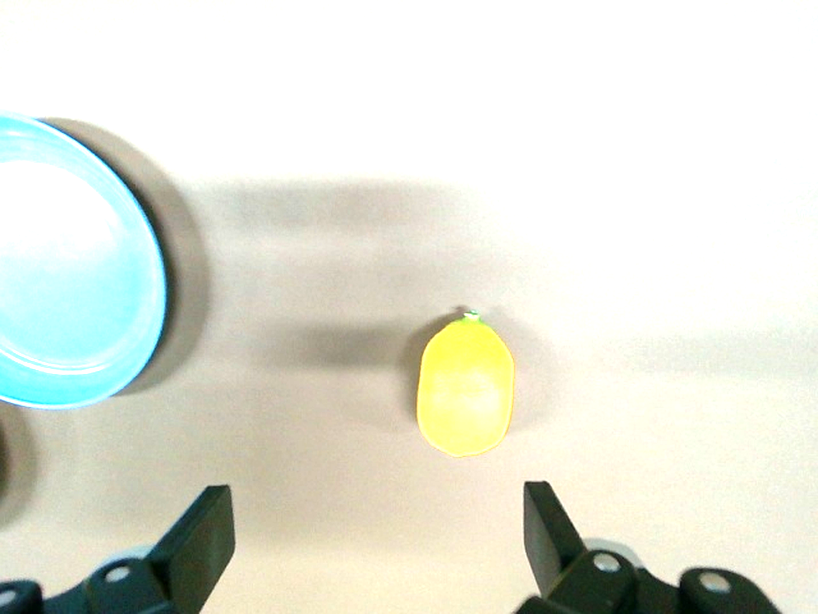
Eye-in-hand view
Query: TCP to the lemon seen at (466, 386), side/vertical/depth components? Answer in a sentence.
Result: In the end effector's own frame, reaching the lemon seen at (466, 386) takes a move of 0.043 meters to the right, 0.001 meters up and 0.122 meters forward.
